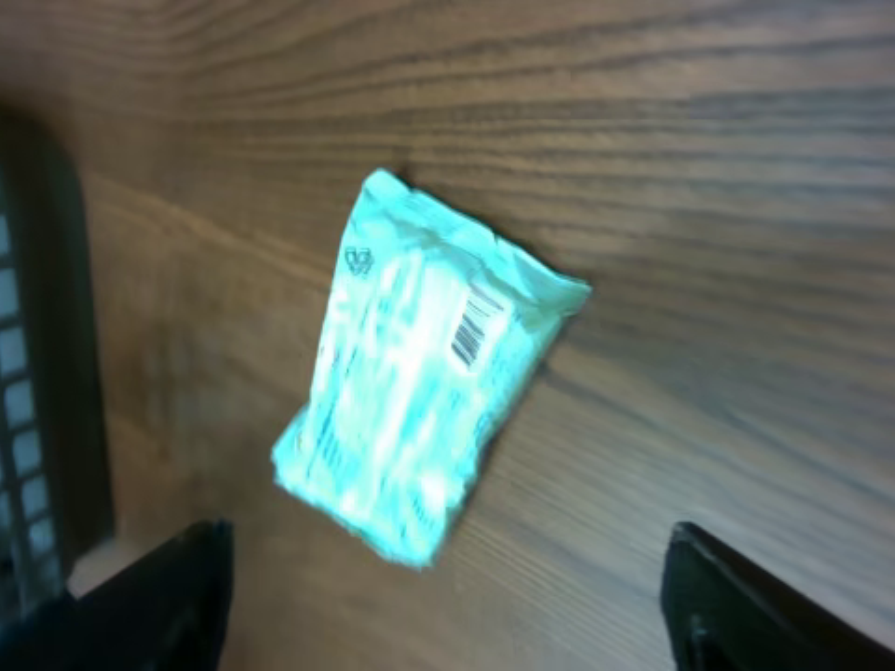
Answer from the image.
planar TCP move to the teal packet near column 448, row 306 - Right by 0.0 cm, up by 0.1 cm
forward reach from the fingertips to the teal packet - 10.1 cm
